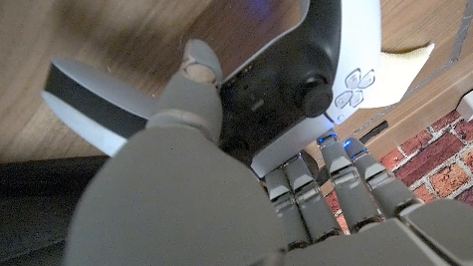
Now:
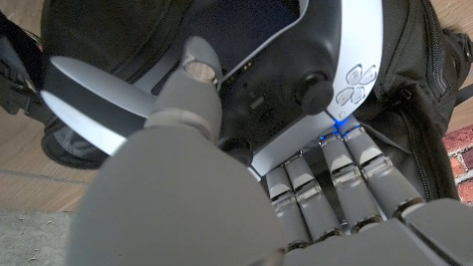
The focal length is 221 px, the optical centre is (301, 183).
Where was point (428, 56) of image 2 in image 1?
hidden
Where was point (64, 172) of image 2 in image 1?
out of view
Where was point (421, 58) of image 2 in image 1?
hidden
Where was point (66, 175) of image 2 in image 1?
out of view
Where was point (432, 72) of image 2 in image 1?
hidden
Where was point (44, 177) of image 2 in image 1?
out of view
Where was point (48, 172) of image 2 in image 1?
out of view
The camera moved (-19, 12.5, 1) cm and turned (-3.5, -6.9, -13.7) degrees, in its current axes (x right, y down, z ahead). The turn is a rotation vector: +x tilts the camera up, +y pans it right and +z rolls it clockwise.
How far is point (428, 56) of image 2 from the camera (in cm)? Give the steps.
Match in image 1: hidden, so can't triangulate
Depth: about 19.5 cm
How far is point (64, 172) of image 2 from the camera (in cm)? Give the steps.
Match in image 1: out of view, so can't triangulate
Depth: about 43.9 cm
